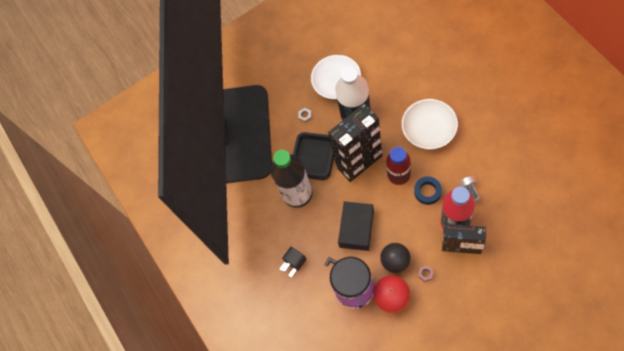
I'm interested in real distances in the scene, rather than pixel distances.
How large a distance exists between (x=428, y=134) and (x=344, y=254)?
30.3 centimetres

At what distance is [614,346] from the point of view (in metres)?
1.23

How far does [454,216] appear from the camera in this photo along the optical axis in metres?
1.24

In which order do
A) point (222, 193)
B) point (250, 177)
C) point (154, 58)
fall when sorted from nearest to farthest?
point (222, 193) < point (250, 177) < point (154, 58)

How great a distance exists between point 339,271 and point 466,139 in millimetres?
403

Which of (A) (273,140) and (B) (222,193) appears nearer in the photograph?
(B) (222,193)

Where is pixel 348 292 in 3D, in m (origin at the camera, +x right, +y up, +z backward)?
(0.064, -0.204, -1.216)

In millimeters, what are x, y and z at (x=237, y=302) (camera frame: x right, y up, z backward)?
(-145, -245, -1349)

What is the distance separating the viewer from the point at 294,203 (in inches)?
54.35

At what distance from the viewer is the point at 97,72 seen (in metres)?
2.62

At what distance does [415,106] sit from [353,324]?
1.505ft

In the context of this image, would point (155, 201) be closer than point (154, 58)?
Yes

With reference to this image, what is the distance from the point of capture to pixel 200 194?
3.778 ft

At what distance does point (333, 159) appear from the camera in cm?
142.4

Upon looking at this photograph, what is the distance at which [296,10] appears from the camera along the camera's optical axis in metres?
1.58

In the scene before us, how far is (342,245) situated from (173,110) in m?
0.46

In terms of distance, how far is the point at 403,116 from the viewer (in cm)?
141.5

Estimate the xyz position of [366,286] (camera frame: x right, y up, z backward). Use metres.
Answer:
(0.095, -0.193, -1.216)

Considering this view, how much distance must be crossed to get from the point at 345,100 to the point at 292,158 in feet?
0.54

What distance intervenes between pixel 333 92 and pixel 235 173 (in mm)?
272

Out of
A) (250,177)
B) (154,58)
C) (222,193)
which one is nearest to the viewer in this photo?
(222,193)

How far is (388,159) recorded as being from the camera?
132.9 centimetres
